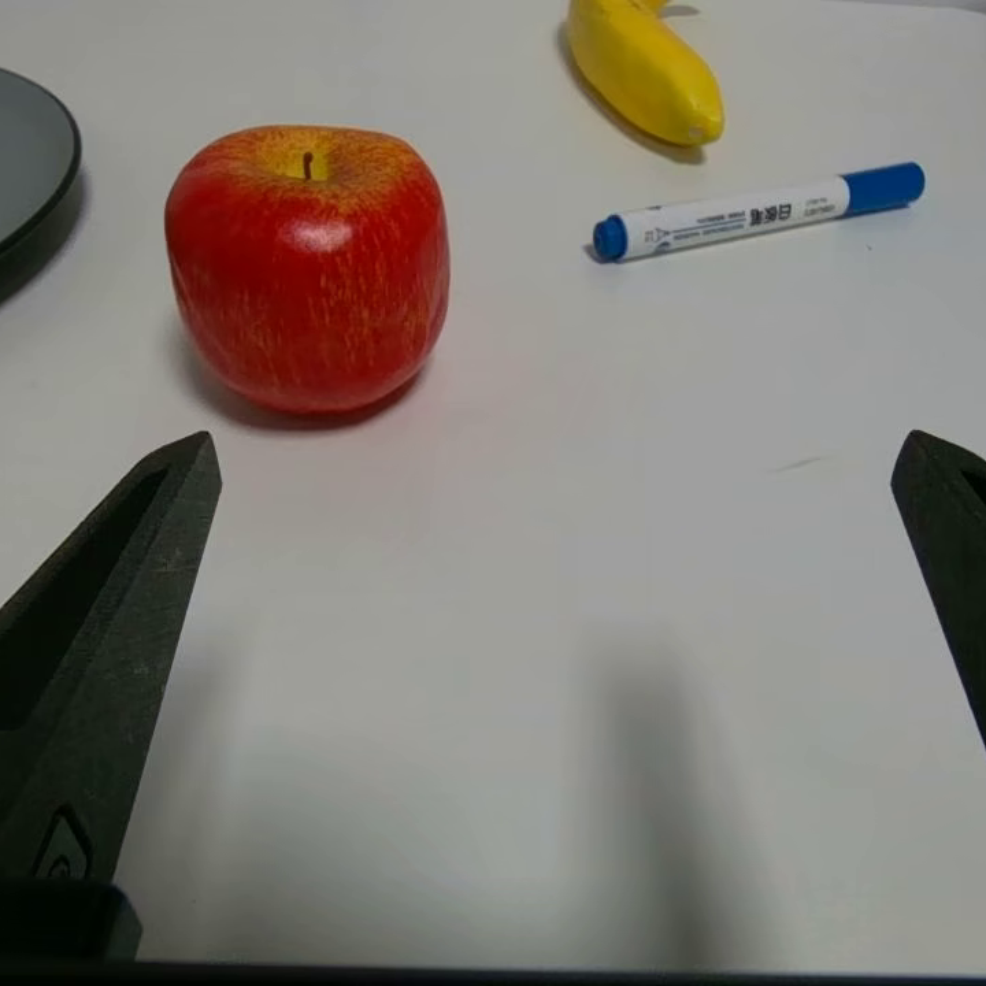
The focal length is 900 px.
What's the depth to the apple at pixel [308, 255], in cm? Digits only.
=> 21.6
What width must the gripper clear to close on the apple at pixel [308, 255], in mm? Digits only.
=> 73
